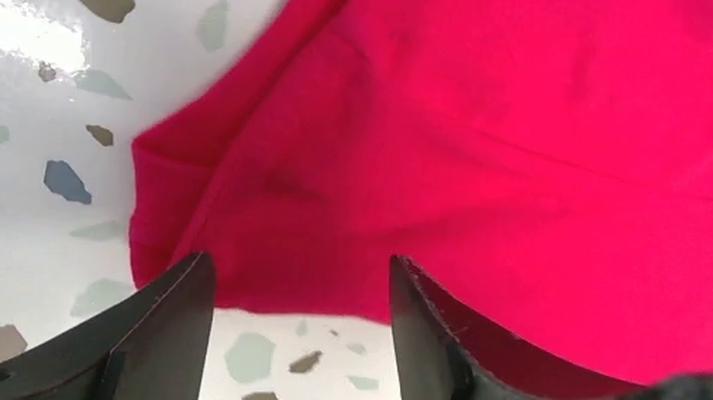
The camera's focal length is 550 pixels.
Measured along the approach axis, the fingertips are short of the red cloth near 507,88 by 5 cm.
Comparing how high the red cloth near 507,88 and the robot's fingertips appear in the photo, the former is higher.
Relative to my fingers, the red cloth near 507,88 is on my right.
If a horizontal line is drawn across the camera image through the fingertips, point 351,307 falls below it.
